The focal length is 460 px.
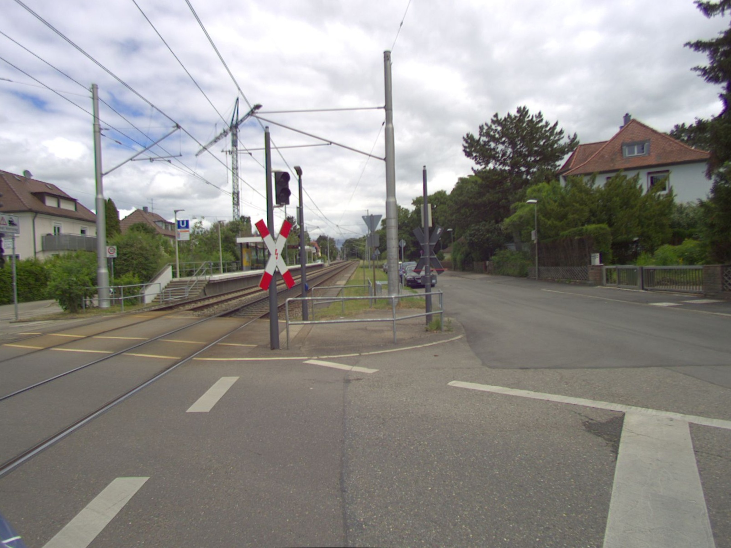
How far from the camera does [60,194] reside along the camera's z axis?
46436mm

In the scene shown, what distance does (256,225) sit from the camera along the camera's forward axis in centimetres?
786

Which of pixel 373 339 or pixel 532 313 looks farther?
pixel 532 313

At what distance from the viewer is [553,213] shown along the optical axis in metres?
28.4

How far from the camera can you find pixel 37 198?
4011cm

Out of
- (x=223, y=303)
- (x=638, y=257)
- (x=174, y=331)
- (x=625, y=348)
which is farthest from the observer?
(x=638, y=257)

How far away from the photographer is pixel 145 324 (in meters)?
12.7

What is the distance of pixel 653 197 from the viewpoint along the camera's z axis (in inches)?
1090

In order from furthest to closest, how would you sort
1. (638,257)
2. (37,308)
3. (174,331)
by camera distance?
(638,257) > (37,308) > (174,331)

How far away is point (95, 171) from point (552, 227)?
2370 centimetres

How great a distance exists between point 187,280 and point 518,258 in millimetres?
25438

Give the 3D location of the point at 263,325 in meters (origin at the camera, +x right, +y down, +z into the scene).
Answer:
(-2.74, 1.34, 12.04)

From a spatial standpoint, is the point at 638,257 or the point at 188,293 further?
the point at 638,257

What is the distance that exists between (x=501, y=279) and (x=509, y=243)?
56.0 feet

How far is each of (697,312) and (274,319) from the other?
38.9 feet

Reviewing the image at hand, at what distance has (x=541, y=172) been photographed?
37.7 metres

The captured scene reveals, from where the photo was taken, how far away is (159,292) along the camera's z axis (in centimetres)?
2454

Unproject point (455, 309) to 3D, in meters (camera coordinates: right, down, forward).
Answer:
(3.29, 1.26, 17.08)

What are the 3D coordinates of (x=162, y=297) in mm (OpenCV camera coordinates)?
(-9218, 1050, 20091)

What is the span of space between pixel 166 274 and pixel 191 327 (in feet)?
51.5

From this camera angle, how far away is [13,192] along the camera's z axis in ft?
125

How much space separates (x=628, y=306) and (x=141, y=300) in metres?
21.1

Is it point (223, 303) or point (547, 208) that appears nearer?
point (223, 303)
